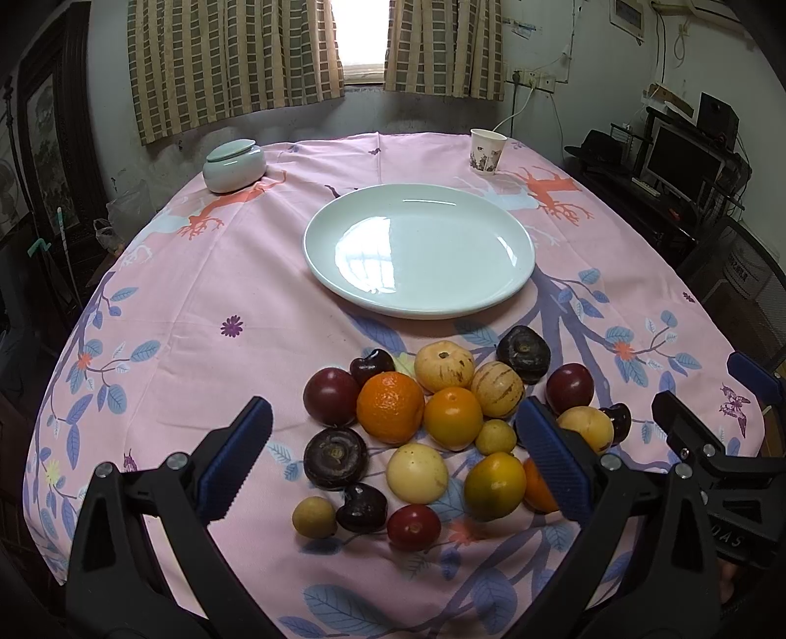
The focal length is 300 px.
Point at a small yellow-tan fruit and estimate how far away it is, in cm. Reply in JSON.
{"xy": [443, 364], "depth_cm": 20.3}
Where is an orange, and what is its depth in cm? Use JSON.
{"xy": [391, 400], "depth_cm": 17.9}
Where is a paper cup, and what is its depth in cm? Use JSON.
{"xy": [487, 143], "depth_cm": 47.9}
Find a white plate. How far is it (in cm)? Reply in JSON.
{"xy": [424, 251], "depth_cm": 33.9}
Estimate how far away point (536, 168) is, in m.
0.549
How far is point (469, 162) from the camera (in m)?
0.565
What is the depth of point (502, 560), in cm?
11.7
